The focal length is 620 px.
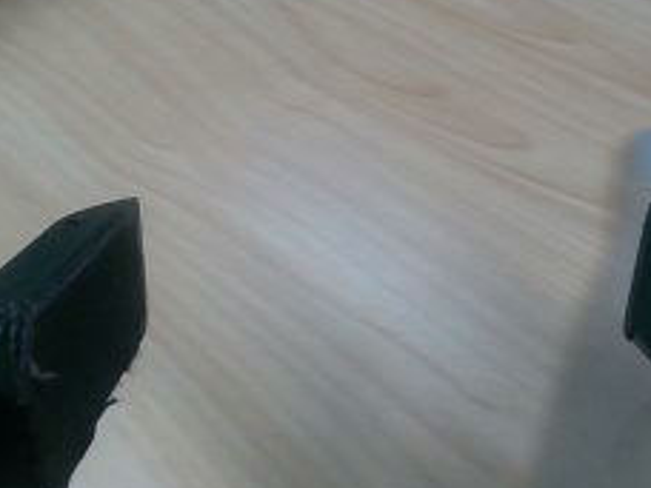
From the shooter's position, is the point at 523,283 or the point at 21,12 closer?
the point at 523,283

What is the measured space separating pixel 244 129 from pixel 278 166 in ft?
0.083

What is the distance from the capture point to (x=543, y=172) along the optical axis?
0.230 meters

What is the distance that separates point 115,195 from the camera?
9.42 inches

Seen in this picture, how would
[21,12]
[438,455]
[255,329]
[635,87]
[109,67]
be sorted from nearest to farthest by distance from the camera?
1. [438,455]
2. [255,329]
3. [635,87]
4. [109,67]
5. [21,12]

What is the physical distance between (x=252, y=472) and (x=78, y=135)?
0.158 metres

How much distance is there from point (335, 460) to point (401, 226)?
0.273 feet

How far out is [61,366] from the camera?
7.0 cm

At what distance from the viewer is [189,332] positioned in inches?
8.13

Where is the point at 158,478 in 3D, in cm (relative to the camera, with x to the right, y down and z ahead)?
(-4.8, 6.7, 18.3)

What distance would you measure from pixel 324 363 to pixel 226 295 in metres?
0.042

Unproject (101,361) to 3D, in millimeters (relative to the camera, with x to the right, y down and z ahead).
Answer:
(-28, 15, 80)

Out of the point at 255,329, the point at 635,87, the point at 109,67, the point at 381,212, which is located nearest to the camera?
the point at 255,329

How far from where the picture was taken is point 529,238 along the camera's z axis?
216 mm

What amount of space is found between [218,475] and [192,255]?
0.076 meters

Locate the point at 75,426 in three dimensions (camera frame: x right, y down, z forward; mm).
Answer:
(-29, 21, 74)

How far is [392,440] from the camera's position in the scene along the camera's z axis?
18.4 centimetres

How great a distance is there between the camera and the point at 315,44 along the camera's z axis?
27.8cm

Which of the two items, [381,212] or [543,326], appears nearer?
[543,326]

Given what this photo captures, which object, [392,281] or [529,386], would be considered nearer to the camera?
[529,386]

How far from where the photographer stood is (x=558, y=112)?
24.5 centimetres

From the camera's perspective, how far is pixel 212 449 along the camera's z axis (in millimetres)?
186

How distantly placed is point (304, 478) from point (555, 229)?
118mm
